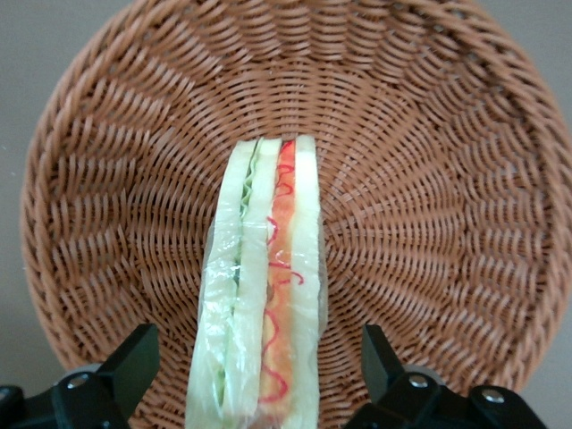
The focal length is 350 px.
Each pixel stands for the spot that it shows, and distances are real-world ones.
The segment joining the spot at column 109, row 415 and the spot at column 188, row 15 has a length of 172 millimeters.
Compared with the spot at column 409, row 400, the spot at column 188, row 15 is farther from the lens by 75 millimeters.
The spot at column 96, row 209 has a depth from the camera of 204 millimeters.
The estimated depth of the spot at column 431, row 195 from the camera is 216 millimeters.
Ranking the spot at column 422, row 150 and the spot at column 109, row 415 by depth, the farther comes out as the spot at column 422, row 150.
